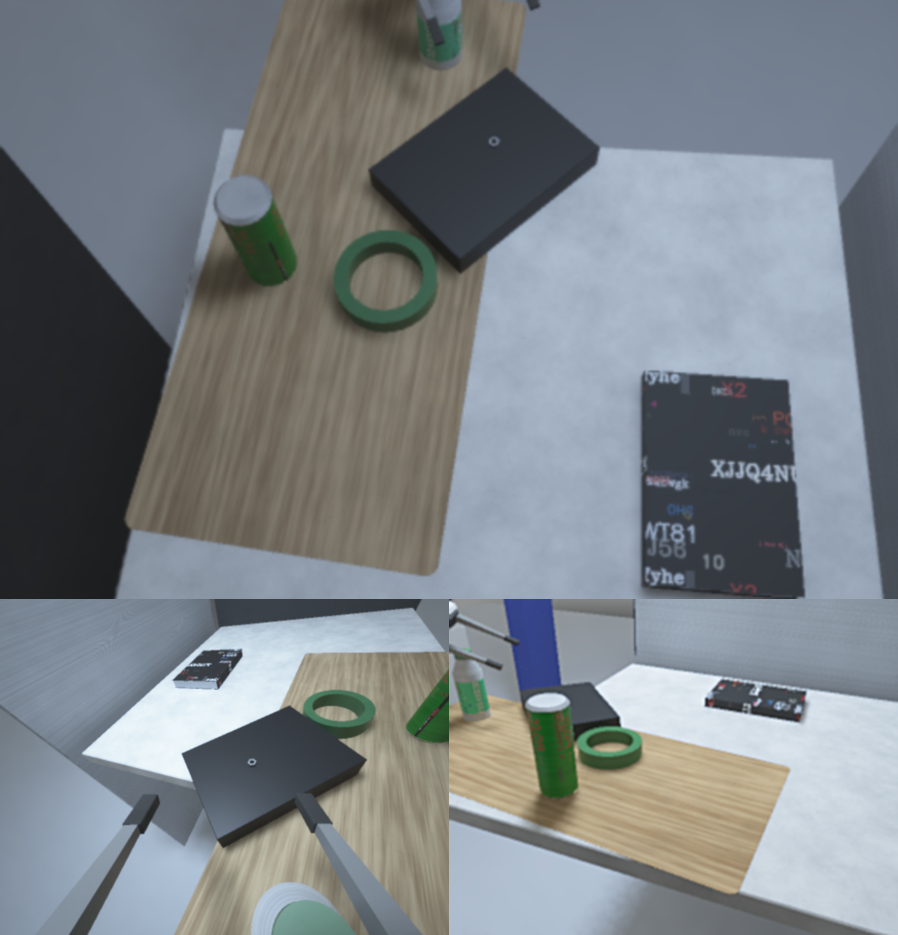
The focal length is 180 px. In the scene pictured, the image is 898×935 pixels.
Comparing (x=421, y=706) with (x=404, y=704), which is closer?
(x=421, y=706)

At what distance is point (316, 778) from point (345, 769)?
0.035 meters

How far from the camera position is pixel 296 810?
0.711ft

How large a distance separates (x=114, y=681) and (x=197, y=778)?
1.332 feet

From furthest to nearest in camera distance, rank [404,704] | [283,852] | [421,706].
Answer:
[404,704] > [421,706] > [283,852]

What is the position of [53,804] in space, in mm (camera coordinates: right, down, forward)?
(-1267, 283, 1321)

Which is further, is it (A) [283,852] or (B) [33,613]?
(B) [33,613]

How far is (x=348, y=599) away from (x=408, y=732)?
627 millimetres

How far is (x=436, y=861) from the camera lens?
0.163 metres

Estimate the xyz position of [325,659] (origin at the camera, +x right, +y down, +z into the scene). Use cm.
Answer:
(25.6, -27.0, 44.2)

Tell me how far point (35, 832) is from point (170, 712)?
4.861 feet

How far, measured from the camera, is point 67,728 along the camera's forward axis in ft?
1.262

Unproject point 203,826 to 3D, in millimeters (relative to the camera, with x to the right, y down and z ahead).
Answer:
(-121, 343, 1006)

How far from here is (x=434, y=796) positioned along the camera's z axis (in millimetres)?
198

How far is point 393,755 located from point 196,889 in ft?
1.002

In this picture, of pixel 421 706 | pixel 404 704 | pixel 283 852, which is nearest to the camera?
pixel 283 852

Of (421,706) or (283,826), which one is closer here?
(283,826)

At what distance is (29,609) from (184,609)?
1.563ft

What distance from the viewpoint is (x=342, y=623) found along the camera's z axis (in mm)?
576

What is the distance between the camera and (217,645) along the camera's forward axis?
649 mm

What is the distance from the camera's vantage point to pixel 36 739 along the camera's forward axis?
198.5 centimetres

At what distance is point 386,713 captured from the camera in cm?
29.0

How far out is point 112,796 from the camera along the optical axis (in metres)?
1.268
